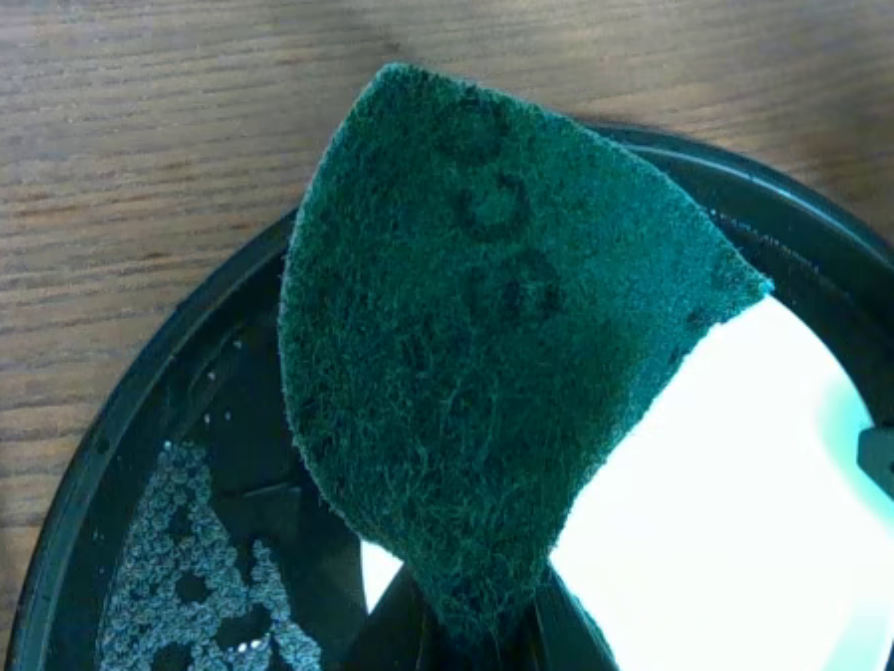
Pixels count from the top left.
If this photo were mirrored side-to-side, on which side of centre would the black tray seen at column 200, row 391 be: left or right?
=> right
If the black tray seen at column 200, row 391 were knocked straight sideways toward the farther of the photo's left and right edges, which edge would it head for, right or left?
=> right
